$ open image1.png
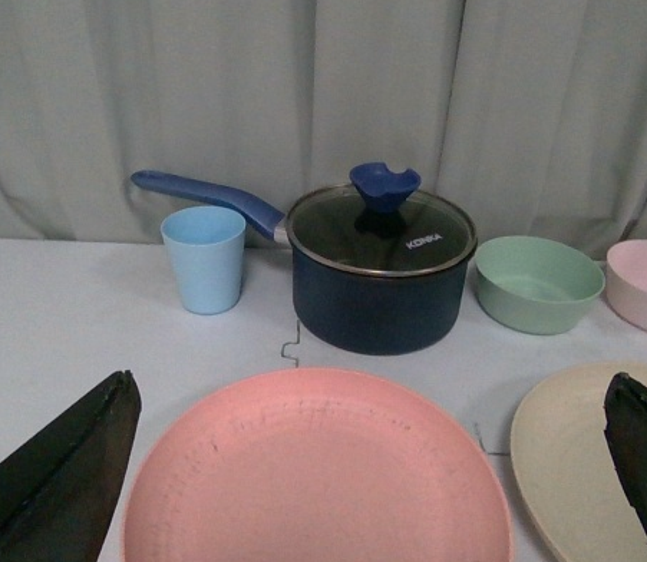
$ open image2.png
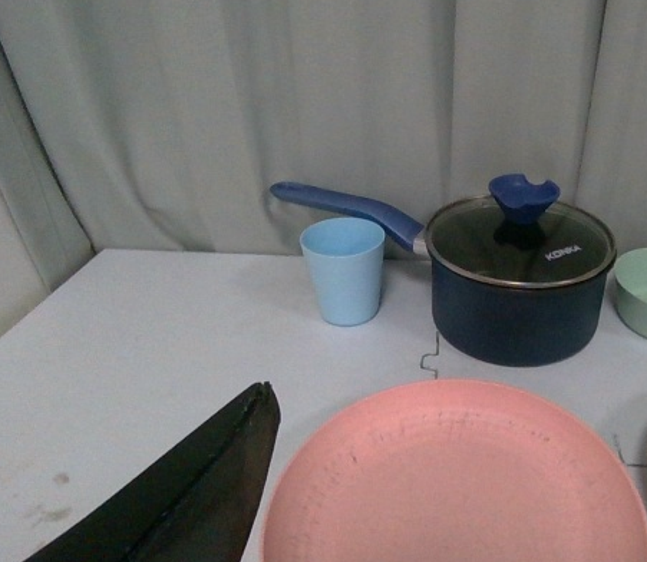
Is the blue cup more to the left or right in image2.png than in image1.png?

right

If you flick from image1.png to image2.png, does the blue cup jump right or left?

right

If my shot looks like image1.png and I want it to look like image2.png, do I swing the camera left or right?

left

